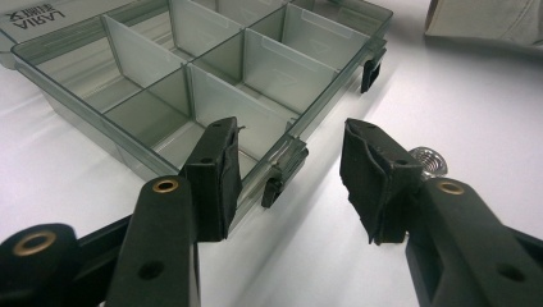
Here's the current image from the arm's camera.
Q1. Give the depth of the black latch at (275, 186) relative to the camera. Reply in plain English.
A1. Measured from the camera, the black latch at (275, 186) is 12.1 cm away.

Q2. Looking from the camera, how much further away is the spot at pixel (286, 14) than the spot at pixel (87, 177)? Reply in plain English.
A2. Depth-wise, the spot at pixel (286, 14) exceeds the spot at pixel (87, 177) by 5.4 cm.

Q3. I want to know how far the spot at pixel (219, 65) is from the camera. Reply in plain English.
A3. From where the picture was taken, the spot at pixel (219, 65) is about 16.5 cm away.

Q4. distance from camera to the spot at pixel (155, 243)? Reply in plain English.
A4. The camera sees the spot at pixel (155, 243) at a depth of 5.4 cm.

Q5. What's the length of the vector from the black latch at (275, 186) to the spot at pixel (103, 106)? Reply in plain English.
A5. The direct distance between the black latch at (275, 186) and the spot at pixel (103, 106) works out to 12.3 cm.

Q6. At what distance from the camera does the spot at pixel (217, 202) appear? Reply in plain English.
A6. The distance from the camera to the spot at pixel (217, 202) is 7.7 cm.

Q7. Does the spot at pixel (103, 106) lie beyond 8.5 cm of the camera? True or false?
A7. true

